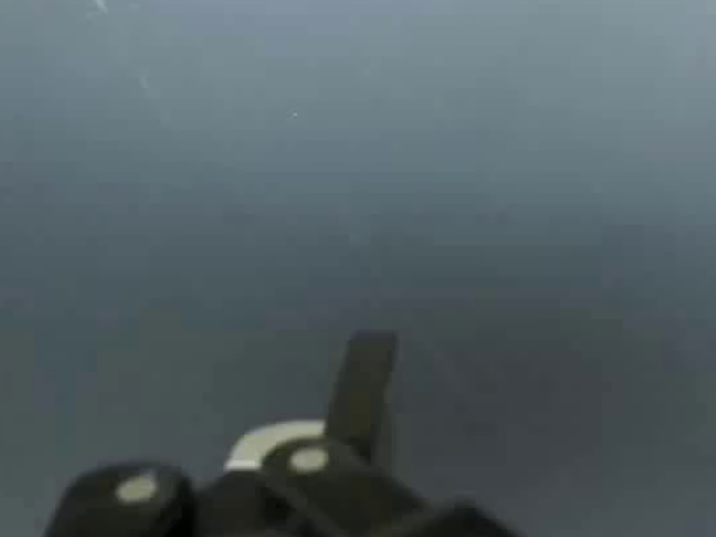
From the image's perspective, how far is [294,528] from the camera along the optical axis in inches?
4.32

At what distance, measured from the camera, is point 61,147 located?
0.618 m

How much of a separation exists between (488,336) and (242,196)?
168mm

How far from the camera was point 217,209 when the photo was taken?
1.946 ft

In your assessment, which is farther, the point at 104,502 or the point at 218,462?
the point at 218,462

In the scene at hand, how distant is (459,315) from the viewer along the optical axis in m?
0.558

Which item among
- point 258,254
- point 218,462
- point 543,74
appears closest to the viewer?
point 543,74

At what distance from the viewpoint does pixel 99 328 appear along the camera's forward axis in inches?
25.16

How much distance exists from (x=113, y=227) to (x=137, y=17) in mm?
128

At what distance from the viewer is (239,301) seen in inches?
23.73

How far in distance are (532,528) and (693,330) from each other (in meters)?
0.156

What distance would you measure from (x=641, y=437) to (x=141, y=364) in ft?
1.035

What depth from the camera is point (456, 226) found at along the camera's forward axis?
0.546m

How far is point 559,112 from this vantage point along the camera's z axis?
1.682 feet

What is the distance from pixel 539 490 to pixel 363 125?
23.8 cm

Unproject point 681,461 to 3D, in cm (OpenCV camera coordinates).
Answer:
(18.4, 11.0, 53.2)

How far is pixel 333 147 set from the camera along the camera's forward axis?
0.560 metres

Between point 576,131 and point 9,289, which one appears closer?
point 576,131

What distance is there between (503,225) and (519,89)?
76mm

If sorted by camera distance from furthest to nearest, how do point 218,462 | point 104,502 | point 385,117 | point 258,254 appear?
1. point 218,462
2. point 258,254
3. point 385,117
4. point 104,502

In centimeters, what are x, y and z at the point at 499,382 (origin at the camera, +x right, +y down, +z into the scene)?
(8.3, 6.7, 55.8)

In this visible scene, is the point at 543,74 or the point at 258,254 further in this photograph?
the point at 258,254

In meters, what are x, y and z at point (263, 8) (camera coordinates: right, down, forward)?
(-0.052, -0.147, 0.556)
